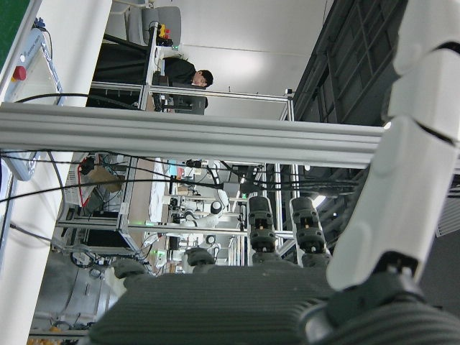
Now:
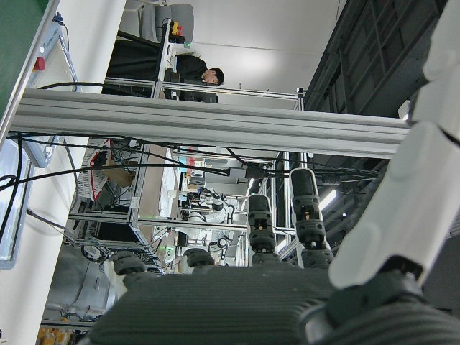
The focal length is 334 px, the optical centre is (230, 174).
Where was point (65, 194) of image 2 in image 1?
[50, 205]
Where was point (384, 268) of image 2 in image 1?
on the gripper
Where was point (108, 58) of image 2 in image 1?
[93, 64]
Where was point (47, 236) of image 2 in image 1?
[33, 249]
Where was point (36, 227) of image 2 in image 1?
[20, 241]
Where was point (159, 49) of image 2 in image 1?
[147, 52]
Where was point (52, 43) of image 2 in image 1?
[34, 51]
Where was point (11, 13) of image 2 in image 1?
out of view
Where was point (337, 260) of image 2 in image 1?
on the gripper
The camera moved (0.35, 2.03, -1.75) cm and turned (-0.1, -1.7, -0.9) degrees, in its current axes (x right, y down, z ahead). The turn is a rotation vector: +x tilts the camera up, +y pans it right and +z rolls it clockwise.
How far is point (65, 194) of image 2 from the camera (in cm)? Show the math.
Match in image 1: (50, 205)
Lens distortion: small
Without the rotation = (50, 205) rotated by (0.1, 1.7, 0.9) degrees = (62, 201)
Disparity in y = 201 - 194 = 7 px, too small to triangulate
Depth: about 109.1 cm
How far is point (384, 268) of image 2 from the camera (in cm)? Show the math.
Match in image 1: it moves with the camera, so can't triangulate
Depth: about 9.8 cm
